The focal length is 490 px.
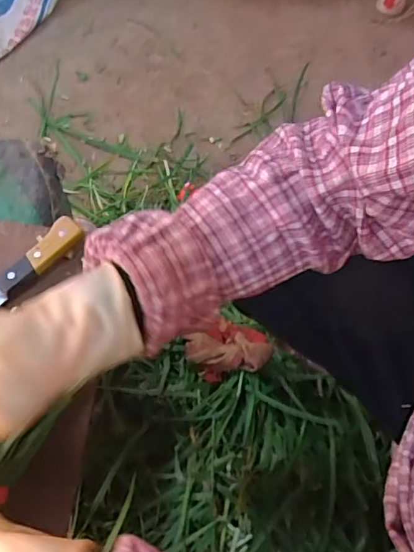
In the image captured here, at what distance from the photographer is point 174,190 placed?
99.0 centimetres

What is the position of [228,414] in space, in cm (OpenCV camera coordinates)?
(2.0, 16.9, 60.4)

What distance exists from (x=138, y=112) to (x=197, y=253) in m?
0.844

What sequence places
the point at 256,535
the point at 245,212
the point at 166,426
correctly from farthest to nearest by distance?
1. the point at 166,426
2. the point at 256,535
3. the point at 245,212

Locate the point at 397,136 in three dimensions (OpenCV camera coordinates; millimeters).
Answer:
(103, -78, 290)

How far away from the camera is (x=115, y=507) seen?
0.537m

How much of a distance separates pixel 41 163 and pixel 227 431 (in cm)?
38.6

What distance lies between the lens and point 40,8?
117.2cm

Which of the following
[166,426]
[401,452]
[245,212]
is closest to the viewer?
[245,212]

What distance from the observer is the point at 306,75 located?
1.231m

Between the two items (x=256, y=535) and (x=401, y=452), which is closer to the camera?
(x=401, y=452)

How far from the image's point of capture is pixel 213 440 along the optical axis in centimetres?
57.2

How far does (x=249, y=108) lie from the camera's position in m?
1.137

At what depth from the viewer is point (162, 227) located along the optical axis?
333mm

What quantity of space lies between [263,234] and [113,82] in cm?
92.3

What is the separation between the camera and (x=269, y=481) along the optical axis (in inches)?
21.50

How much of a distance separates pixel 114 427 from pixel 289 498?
0.216m

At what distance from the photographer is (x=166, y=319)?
320mm

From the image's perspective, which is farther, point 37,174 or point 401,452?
point 37,174

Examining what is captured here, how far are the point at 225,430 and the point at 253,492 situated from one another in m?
0.076

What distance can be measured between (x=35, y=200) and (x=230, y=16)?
3.106 feet

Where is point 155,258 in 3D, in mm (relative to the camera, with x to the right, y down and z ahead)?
(-36, -11, 319)

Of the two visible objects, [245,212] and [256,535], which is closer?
[245,212]
